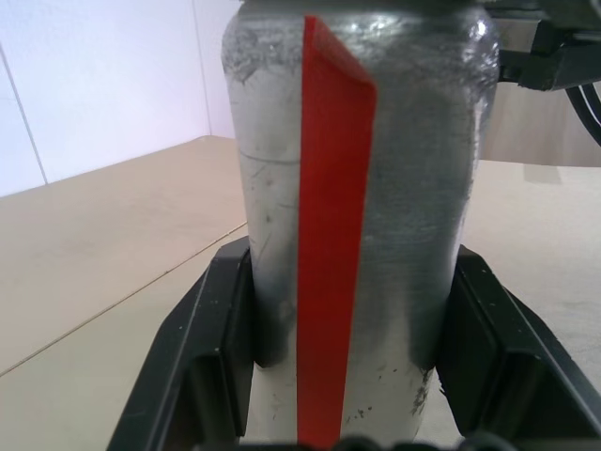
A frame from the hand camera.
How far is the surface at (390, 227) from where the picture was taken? 5.9 cm
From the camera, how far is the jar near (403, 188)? 5.8 cm
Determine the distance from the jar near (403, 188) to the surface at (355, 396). 4.5 cm
